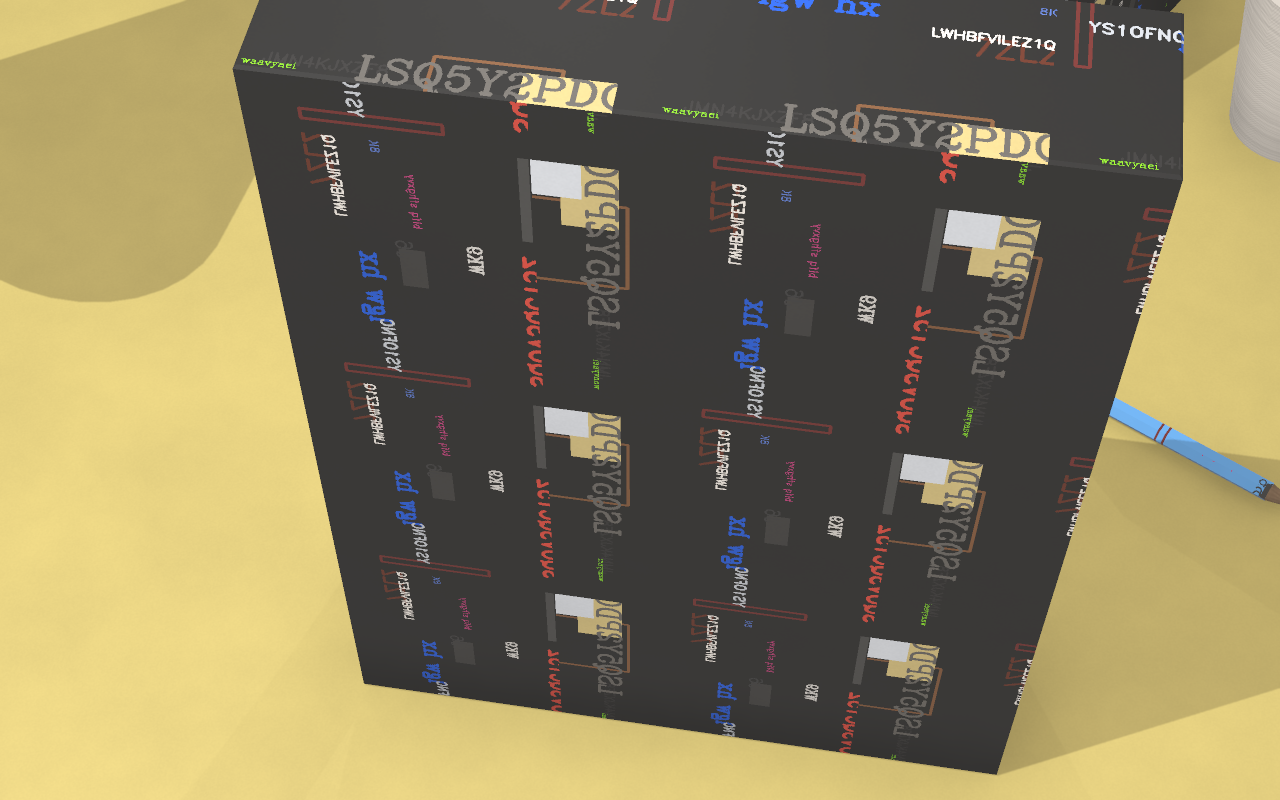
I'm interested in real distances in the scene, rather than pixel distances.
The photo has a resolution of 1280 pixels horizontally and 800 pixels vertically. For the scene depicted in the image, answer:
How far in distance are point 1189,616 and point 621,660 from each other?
205mm

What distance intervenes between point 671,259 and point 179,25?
46.1 centimetres

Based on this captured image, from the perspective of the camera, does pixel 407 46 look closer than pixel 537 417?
Yes

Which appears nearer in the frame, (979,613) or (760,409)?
(760,409)

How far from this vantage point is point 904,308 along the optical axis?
0.504m

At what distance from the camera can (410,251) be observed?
20.35 inches

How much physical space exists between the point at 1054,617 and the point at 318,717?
25.4 centimetres

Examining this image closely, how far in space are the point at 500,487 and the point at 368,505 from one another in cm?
4.5

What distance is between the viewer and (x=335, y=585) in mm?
731

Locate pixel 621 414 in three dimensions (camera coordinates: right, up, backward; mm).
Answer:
(-5, -4, -558)

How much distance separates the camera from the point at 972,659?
24.84 inches

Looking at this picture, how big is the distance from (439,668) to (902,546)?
0.589 feet

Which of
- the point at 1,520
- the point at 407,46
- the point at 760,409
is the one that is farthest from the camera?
the point at 1,520

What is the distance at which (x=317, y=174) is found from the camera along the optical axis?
1.637 ft

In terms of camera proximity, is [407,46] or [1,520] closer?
[407,46]

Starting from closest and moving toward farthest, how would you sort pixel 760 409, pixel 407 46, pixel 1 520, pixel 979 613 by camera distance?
pixel 407 46
pixel 760 409
pixel 979 613
pixel 1 520

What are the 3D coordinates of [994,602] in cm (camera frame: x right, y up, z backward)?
(10.2, -5.9, -60.3)

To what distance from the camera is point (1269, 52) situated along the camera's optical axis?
0.807 metres

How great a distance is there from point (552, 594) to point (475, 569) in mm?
25

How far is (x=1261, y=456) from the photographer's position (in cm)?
76.5

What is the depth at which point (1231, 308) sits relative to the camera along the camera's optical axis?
0.806m

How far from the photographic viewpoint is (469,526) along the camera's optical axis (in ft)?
2.020

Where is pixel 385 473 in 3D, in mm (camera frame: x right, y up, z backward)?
(-73, -21, -600)
